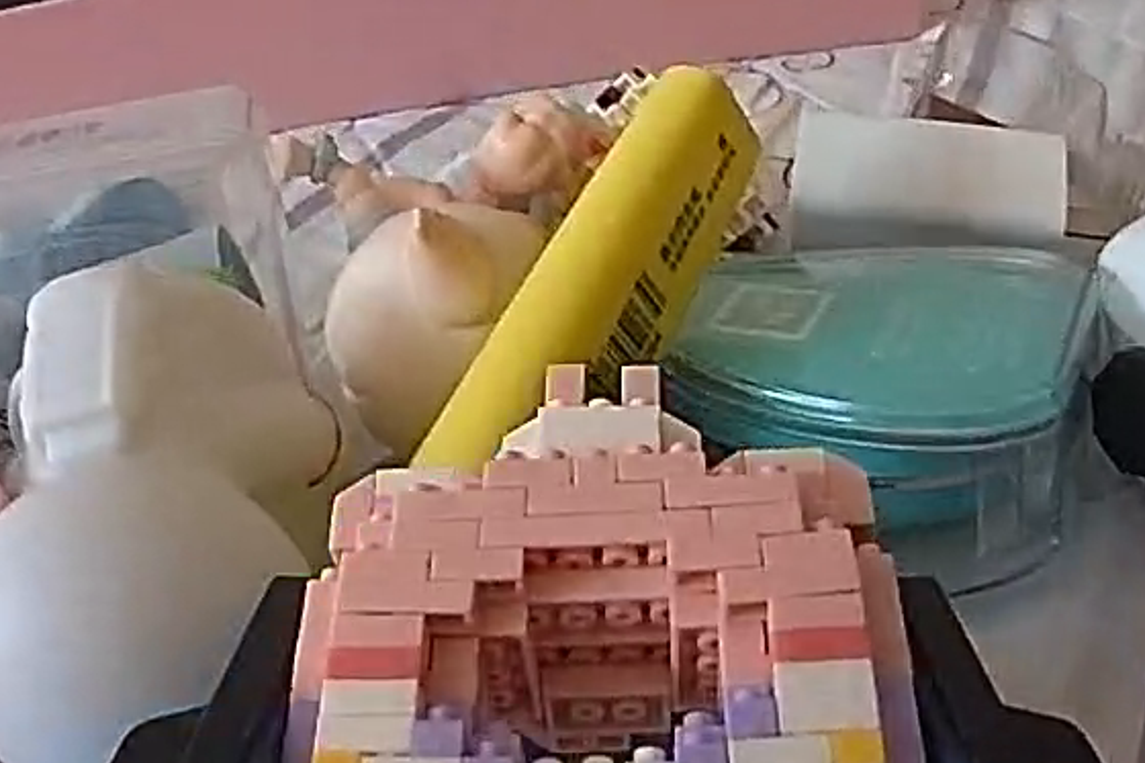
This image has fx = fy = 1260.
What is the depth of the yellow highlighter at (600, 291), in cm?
17.1
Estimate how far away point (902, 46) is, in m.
0.350
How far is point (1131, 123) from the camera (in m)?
0.296
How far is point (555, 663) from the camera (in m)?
0.101
